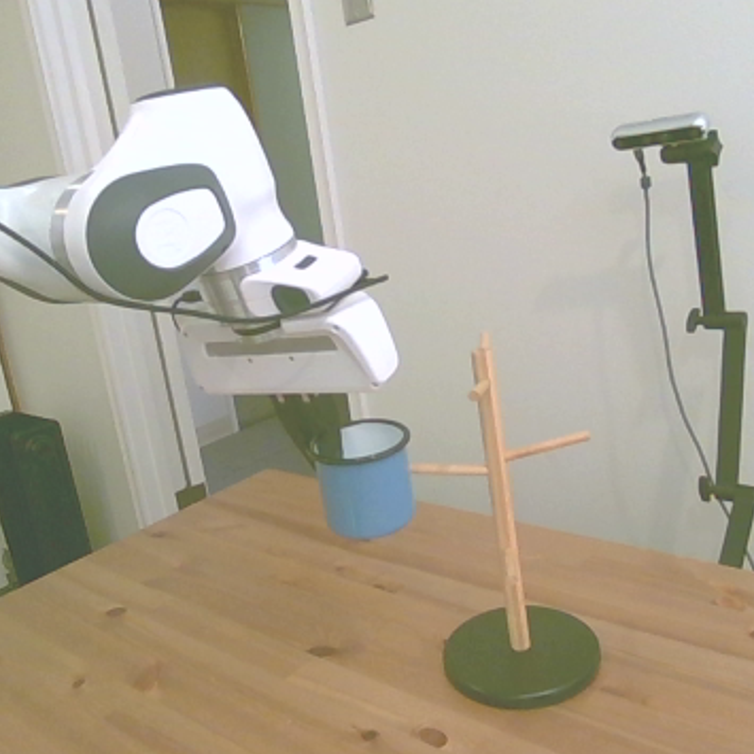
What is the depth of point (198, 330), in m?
0.722
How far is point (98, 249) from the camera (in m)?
0.543
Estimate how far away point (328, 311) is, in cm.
63.2
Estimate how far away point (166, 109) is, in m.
0.582
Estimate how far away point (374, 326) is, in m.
0.648
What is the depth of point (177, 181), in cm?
56.1
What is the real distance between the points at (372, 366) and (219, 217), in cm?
15.9
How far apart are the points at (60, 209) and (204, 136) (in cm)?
11.0
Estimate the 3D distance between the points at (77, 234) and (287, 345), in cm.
19.3
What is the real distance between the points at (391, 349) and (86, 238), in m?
0.239
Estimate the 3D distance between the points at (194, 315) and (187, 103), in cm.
19.7
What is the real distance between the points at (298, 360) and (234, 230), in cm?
12.9
